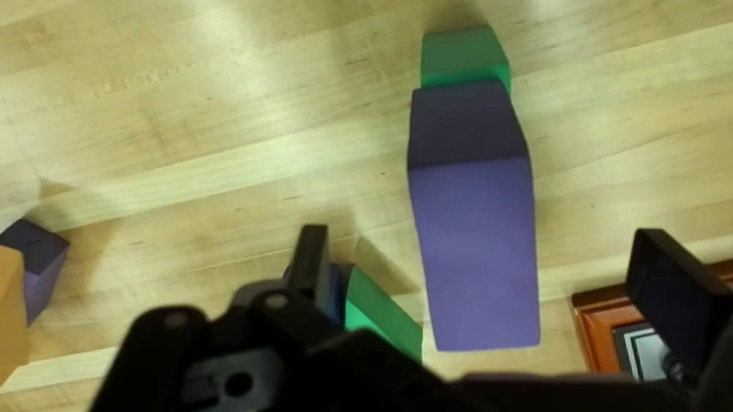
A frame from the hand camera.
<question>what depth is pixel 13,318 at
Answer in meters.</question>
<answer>0.357 meters</answer>
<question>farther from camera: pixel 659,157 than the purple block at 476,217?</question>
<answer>Yep</answer>
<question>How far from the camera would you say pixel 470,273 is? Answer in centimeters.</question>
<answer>17.8 centimeters</answer>
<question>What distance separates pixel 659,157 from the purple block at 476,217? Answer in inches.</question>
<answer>7.8 inches</answer>
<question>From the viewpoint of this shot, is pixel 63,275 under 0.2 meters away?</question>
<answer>Nope</answer>
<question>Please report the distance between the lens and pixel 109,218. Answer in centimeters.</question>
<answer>37.3 centimeters</answer>
